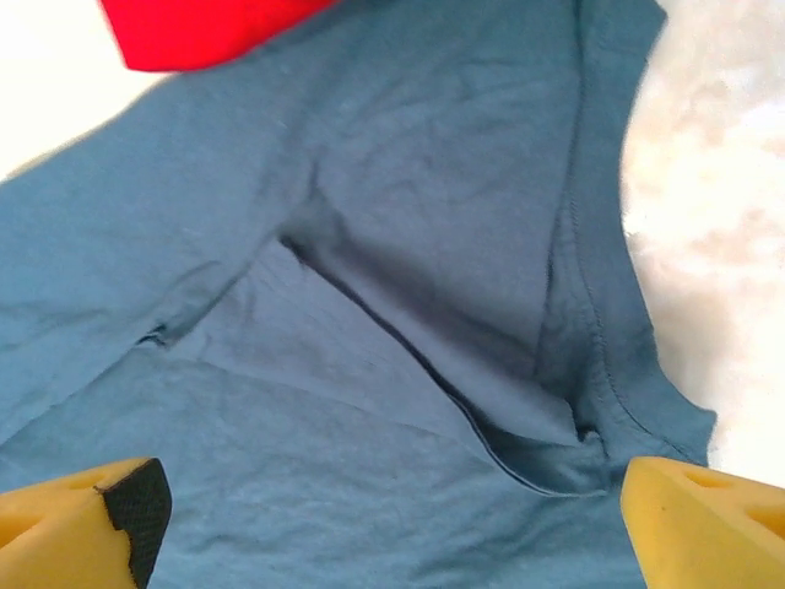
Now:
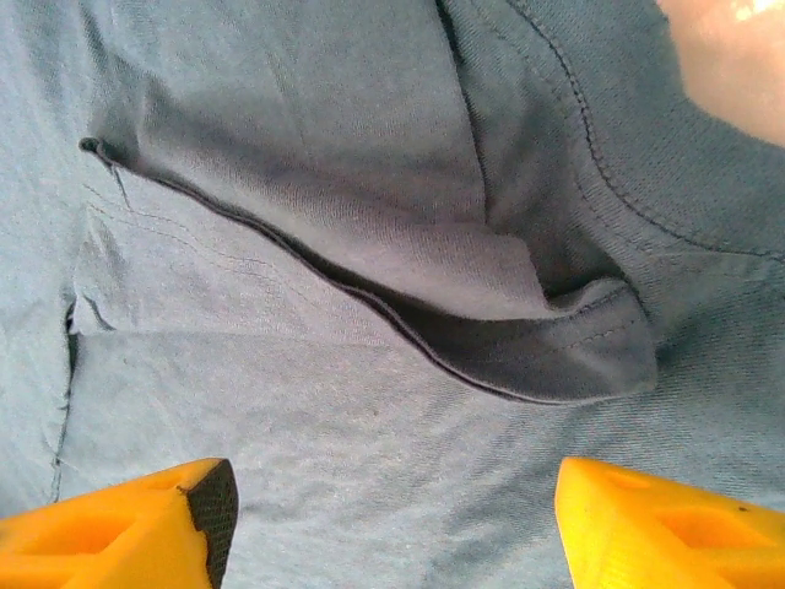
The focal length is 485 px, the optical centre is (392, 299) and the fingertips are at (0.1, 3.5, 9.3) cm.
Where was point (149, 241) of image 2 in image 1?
[291, 315]
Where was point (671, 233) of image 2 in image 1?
[635, 420]
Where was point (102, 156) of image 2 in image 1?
[296, 254]
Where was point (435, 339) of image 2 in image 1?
[489, 440]
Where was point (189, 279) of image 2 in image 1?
[309, 349]
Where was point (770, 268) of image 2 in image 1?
[670, 449]
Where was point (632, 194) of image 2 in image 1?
[623, 397]
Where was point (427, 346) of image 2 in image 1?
[488, 443]
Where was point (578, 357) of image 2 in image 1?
[562, 469]
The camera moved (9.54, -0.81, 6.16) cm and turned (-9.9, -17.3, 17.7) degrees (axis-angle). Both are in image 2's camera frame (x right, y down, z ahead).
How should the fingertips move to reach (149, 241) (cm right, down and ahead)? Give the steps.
Same point in image 1: (291, 315)
Lens distortion: small
Corrected for the turn = (291, 315) rotated by (9.9, 17.3, -17.7) degrees = (433, 239)
Parallax in x = 433 - 149 = 284 px
Pixels from centre = 433 - 392 = 41 px
Depth = (focal length × move right - pixels from centre × move ahead) / parallax = (485 × 9.54 - 41 × 6.16) / 284 = (4626.9 - 252.56) / 284 = 4374.34 / 284 = 15.4 cm
Right of the camera = (x - centre x) × depth / focal length = (149 - 392) × 15.4 / 485 = -7.7 cm
Down from the camera = (y - centre y) × depth / focal length = (241 - 299) × 15.4 / 485 = -1.8 cm
Offset = (right, down, depth) - fingertips = (-7.7, -1.8, 15.4) - (0.1, 3.5, 9.3) = (-7.8, -5.3, 6.1) cm
Is that point where the fingertips would close? no
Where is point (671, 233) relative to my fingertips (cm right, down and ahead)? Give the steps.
Same point in image 1: (635, 420)
Lens distortion: small
Corrected for the turn = (635, 420) rotated by (9.9, 17.3, -17.7) degrees = (870, 230)
Parallax in x = 870 - 671 = 199 px
Pixels from centre = 870 - 392 = 478 px
Depth = (focal length × move right - pixels from centre × move ahead) / parallax = (485 × 9.54 - 478 × 6.16) / 199 = (4626.9 - 2944.48) / 199 = 1682.42 / 199 = 8.5 cm
Right of the camera = (x - centre x) × depth / focal length = (671 - 392) × 8.5 / 485 = 4.9 cm
Down from the camera = (y - centre y) × depth / focal length = (233 - 299) × 8.5 / 485 = -1.2 cm
Offset = (right, down, depth) - fingertips = (4.9, -1.2, 8.5) - (0.1, 3.5, 9.3) = (4.8, -4.7, -0.8) cm
Is that point where the fingertips would close? no
